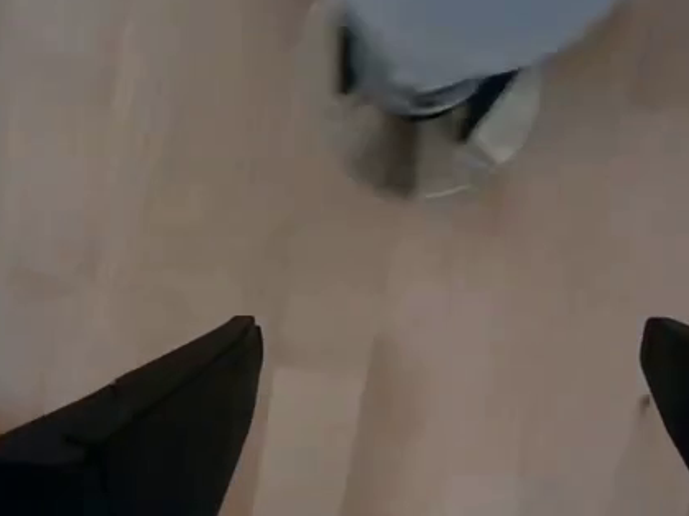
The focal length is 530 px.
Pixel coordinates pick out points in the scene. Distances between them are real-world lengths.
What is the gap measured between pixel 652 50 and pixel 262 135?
0.558 ft

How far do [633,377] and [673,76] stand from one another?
137 mm

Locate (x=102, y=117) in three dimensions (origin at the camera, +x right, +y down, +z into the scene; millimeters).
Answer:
(-102, -60, 237)

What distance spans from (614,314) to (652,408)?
0.05 metres

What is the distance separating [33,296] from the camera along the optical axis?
0.842ft

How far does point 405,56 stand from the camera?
92mm

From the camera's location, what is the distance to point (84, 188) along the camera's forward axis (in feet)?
0.80

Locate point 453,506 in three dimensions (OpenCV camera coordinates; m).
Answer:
(0.054, 0.123, 0.260)

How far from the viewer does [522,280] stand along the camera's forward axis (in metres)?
0.23

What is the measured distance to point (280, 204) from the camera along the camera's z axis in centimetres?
23.8

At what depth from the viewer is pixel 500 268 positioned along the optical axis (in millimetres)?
234

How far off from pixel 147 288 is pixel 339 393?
10.0 cm

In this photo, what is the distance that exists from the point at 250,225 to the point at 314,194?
32mm

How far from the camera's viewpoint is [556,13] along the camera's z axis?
82 millimetres

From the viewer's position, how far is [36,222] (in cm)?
24.9

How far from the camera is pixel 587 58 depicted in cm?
21.3

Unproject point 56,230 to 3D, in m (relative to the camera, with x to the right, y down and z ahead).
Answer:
(-0.126, -0.012, 0.249)

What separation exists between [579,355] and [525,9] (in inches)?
7.74
